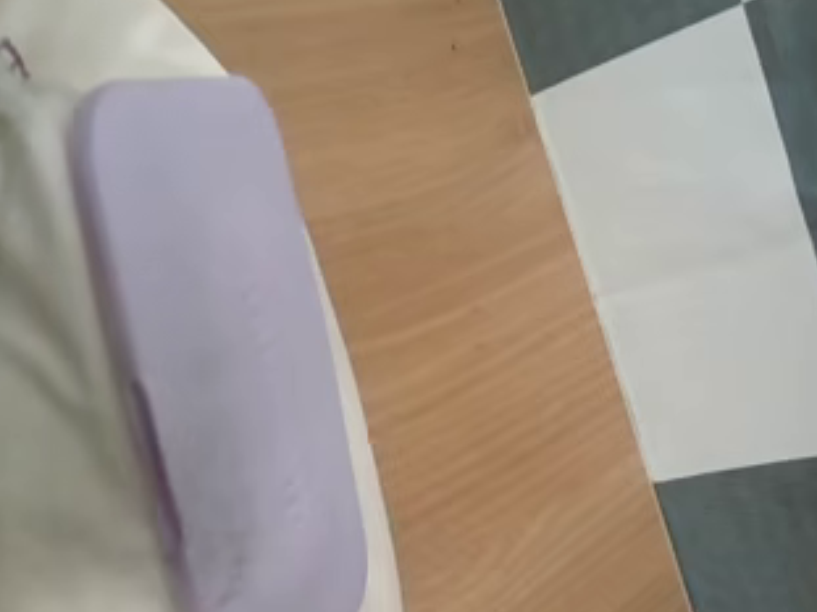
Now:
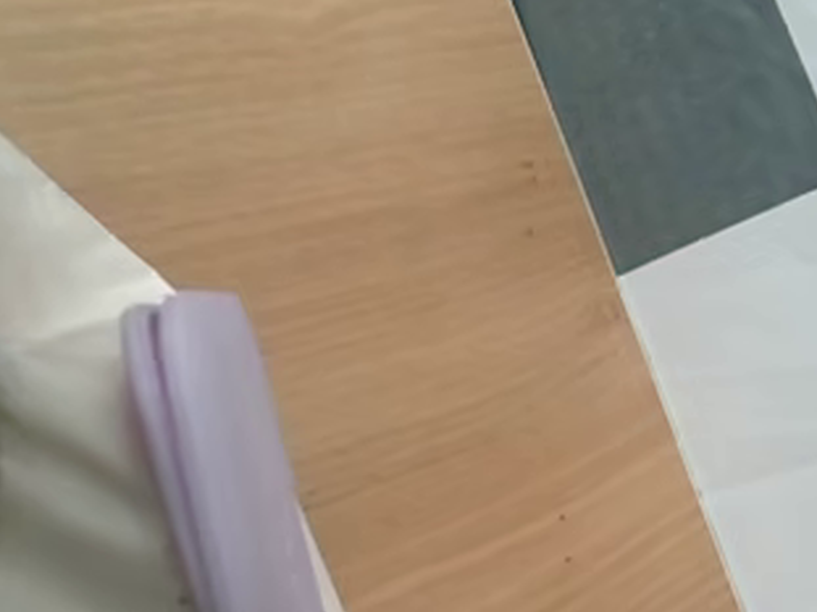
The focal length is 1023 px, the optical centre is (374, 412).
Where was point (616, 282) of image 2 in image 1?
[529, 100]
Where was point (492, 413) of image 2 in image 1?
[416, 211]
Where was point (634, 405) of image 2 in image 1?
[541, 215]
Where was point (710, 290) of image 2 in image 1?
[614, 110]
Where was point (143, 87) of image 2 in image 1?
out of view
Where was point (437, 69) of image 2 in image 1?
out of view
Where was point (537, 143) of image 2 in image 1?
out of view
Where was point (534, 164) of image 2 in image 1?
out of view
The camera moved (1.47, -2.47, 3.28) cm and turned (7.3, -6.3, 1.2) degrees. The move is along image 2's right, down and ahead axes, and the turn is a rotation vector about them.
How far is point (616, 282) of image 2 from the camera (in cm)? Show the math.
Match in image 1: (529, 100)
Lens distortion: small
With the camera's turn undone = (529, 100) rotated by (-7.3, 6.3, -1.2) degrees = (635, 228)
Shift in y = 228 − 282 = -54 px
Pixels from centre = 228 − 412 = -184 px
Depth = (focal length × move down − pixels from centre × move ahead) / shift = (1023 × (-2.47) − (-184) × 3.28) / (-54) = (-2526.81 − (-603.52)) / (-54) = -1923.29 / (-54) = 35.6 cm
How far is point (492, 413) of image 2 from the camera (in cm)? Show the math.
Match in image 1: (416, 211)
Lens distortion: small
With the camera's turn undone = (416, 211) rotated by (-7.3, 6.3, -1.2) degrees = (525, 341)
Shift in y = 341 − 413 = -72 px
Pixels from centre = 341 − 412 = -71 px
Depth = (focal length × move down − pixels from centre × move ahead) / shift = (1023 × (-2.47) − (-71) × 3.28) / (-72) = (-2526.81 − (-232.88)) / (-72) = -2293.93 / (-72) = 31.9 cm
